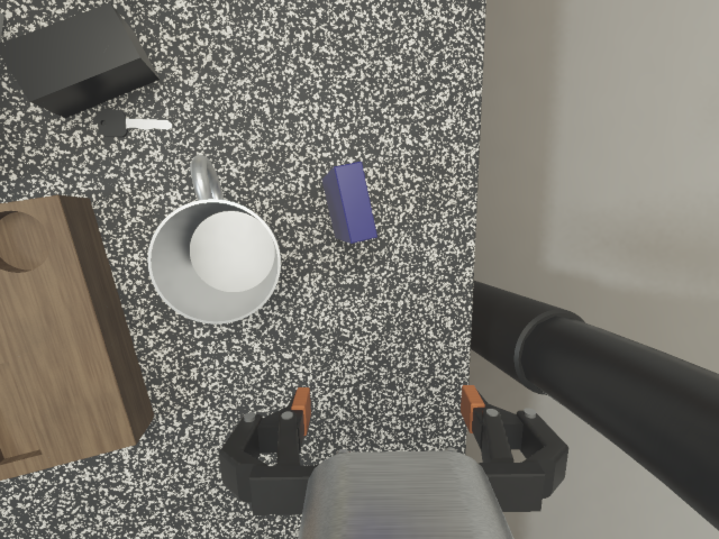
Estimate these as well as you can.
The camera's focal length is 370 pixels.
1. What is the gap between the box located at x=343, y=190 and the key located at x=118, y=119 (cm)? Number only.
12
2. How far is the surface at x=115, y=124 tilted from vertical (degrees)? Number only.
90
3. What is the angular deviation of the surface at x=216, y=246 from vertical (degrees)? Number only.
90
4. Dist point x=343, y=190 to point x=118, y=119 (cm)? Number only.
19
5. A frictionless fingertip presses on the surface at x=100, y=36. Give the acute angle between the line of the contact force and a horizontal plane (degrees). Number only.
90
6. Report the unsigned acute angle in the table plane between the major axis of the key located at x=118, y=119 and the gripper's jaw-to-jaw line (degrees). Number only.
1
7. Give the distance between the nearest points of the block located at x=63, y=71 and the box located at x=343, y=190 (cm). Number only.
14
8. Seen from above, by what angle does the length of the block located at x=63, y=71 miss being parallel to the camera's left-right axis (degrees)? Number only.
26
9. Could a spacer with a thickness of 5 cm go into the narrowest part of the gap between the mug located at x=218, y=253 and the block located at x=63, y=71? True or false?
true
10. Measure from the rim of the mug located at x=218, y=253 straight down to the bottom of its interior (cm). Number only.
8
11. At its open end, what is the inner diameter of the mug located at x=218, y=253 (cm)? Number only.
8
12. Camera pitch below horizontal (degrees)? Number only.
76
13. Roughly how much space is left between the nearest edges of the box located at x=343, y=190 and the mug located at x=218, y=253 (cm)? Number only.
5
